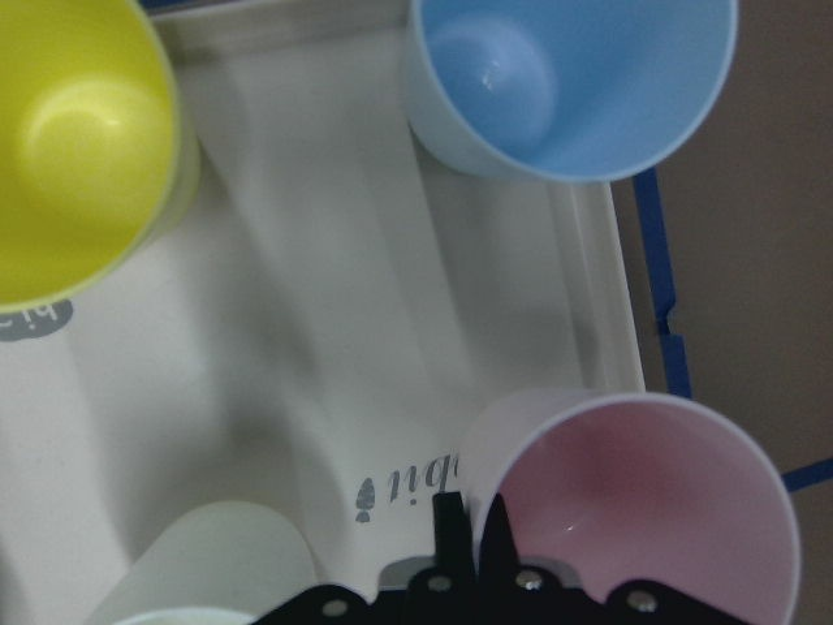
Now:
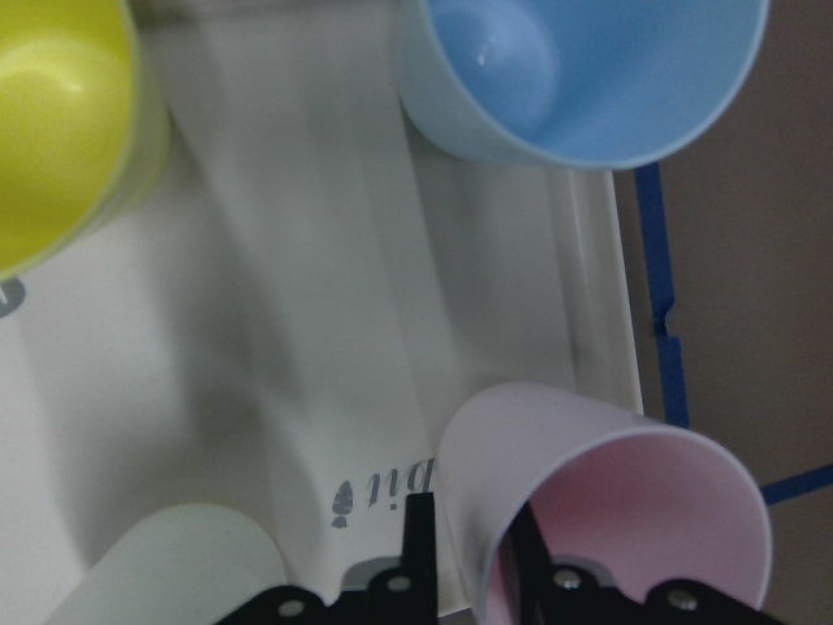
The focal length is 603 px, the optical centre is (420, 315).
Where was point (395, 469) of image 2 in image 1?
[413, 466]
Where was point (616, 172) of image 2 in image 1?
[612, 182]
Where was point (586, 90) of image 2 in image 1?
[580, 107]
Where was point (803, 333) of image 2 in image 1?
[804, 329]
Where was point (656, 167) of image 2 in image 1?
[653, 173]
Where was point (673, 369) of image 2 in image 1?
[677, 366]
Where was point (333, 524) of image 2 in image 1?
[357, 518]
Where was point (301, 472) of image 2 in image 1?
[326, 470]
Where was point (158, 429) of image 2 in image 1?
[194, 432]
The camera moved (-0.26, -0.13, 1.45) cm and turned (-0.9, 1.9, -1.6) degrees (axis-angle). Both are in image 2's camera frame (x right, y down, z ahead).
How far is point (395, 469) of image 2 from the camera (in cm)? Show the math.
Match in image 1: (413, 466)
Lens distortion: small
With the camera's turn undone = (413, 466) rotated by (0.9, -1.9, 1.6) degrees = (389, 456)
Shift in y = 456 - 469 = -13 px
Pixels from centre = 456 - 315 = 141 px
Depth = (focal length * move down - pixels from centre * move ahead) / shift = (603 * (-0.13) - 141 * 1.45) / (-13) = (-78.39 - 204.45) / (-13) = -282.84 / (-13) = 21.8 cm
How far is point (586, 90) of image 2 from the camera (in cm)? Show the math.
Match in image 1: (580, 107)
Lens distortion: small
With the camera's turn undone = (580, 107) rotated by (0.9, -1.9, 1.6) degrees = (565, 102)
Shift in x = 565 - 586 = -21 px
Pixels from centre = 565 - 420 = 145 px
Depth = (focal length * move right - pixels from centre * move ahead) / shift = (603 * (-0.26) - 145 * 1.45) / (-21) = (-156.78 - 210.25) / (-21) = -367.03 / (-21) = 17.5 cm
